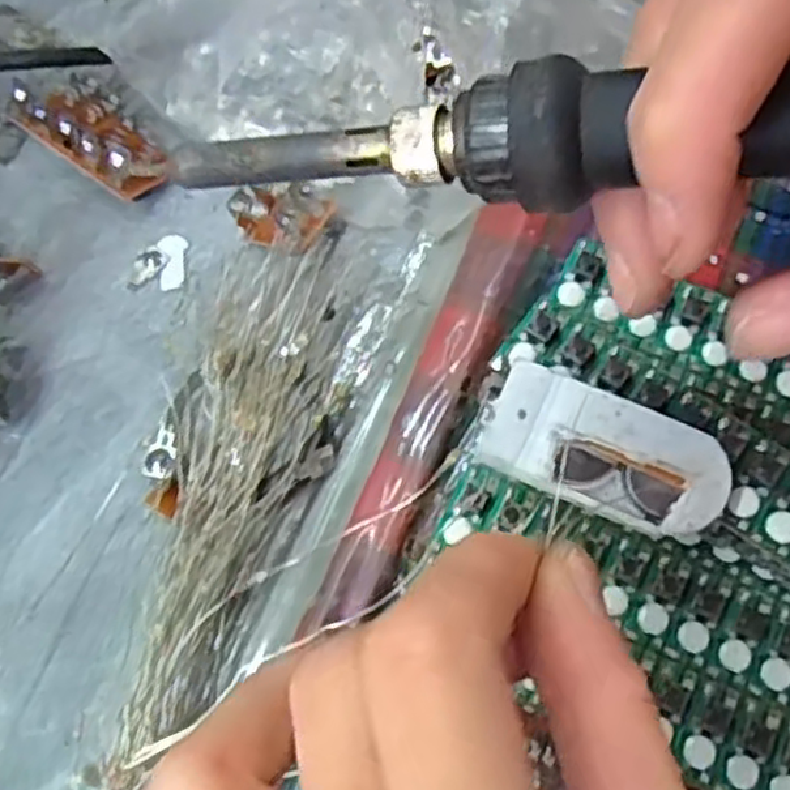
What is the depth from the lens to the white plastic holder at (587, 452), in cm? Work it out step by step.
Opposite edges: (489, 405), (726, 505)
Real size across the view ≈ 5.4 cm
Apparent size = √((726 − 489)² + (505 − 405)²) = 257 px
Focal length ≈ 930 px
Distance = focal length × real size ÷ apparent size = 930 × 5.4 ÷ 257 = 19.5 cm
